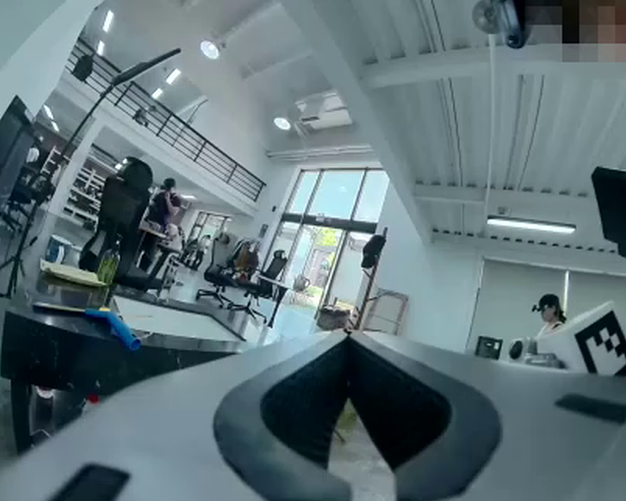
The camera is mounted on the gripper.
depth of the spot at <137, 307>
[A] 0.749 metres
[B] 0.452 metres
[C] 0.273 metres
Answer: A
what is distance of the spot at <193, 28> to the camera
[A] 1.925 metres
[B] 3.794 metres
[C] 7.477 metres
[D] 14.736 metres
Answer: B
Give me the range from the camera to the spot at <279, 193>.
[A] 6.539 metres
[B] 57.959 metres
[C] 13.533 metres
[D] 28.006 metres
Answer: A
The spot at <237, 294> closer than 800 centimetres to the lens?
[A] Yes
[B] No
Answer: A
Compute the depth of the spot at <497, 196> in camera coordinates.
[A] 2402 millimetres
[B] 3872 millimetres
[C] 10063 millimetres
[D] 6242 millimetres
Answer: A
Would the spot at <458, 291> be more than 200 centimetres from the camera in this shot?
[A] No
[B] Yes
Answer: B
